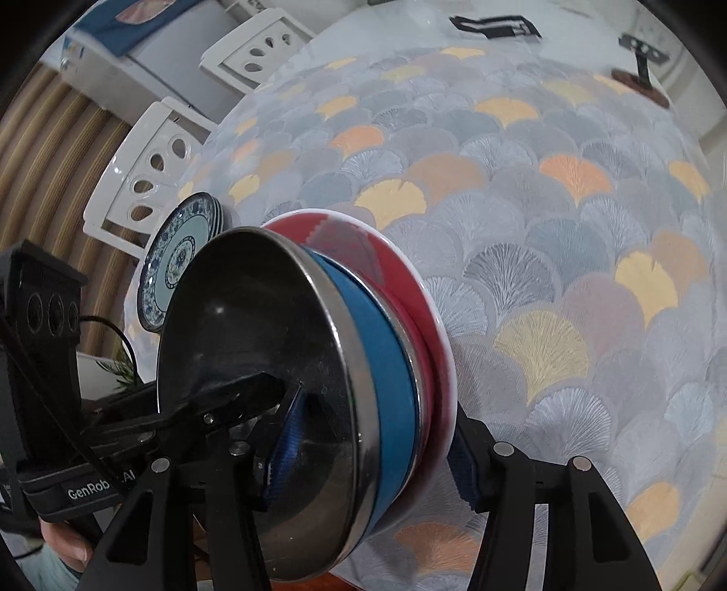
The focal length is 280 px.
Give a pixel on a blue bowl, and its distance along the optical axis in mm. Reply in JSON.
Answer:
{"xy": [381, 345], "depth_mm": 74}

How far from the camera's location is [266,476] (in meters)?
0.066

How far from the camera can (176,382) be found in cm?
11.4

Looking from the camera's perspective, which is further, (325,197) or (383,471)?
(325,197)

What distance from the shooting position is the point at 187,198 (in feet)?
0.923

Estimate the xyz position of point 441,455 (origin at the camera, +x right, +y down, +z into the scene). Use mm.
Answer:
(26, 45, 84)

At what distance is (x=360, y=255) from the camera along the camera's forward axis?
103 millimetres

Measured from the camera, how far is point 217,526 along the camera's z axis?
0.043 metres

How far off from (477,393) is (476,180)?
0.140 metres

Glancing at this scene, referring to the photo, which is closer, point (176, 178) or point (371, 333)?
point (371, 333)

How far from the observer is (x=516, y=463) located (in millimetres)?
64

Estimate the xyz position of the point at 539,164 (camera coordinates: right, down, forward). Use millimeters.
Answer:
(124, -113, 148)

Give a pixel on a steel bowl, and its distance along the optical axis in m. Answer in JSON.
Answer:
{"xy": [254, 318], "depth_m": 0.119}

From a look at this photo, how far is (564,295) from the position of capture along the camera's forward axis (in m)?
0.127

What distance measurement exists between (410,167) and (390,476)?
0.203m

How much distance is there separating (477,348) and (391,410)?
0.091m

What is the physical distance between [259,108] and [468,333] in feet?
1.539

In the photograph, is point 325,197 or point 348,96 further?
point 348,96

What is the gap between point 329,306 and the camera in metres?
0.066
